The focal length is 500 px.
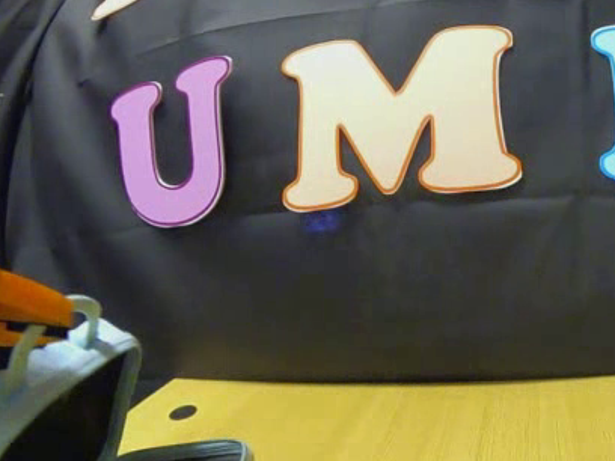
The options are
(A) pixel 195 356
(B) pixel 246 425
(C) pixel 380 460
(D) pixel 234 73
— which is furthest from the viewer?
(A) pixel 195 356

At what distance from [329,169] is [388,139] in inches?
4.18

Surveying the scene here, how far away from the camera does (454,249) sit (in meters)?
0.705

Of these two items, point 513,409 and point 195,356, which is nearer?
point 513,409

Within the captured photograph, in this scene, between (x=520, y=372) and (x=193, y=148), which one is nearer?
(x=520, y=372)

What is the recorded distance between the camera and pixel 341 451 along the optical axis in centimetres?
61.1

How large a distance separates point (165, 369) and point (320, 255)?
0.482 metres

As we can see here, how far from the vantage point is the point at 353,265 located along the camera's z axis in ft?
2.541

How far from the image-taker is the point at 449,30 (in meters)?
0.704

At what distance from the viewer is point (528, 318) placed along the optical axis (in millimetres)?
669

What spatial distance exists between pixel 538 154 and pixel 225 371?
722 millimetres

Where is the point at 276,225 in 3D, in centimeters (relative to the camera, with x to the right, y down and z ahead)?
(-5.3, -1.1, 81.9)

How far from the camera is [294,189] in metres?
0.800

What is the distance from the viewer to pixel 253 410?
0.795 meters

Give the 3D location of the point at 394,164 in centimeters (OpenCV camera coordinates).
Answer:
(12.8, -11.3, 73.4)

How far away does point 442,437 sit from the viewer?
1.913 feet

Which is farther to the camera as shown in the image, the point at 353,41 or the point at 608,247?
the point at 353,41

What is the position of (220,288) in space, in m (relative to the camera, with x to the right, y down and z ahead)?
(-0.166, 0.108, 0.882)

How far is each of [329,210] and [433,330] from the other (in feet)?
0.912

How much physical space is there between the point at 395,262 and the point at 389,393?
24.6 cm

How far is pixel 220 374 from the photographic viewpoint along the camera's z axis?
3.048 ft

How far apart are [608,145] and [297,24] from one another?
1.930ft

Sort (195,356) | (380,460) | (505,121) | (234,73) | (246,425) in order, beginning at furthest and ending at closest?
(195,356) > (234,73) > (246,425) > (505,121) > (380,460)
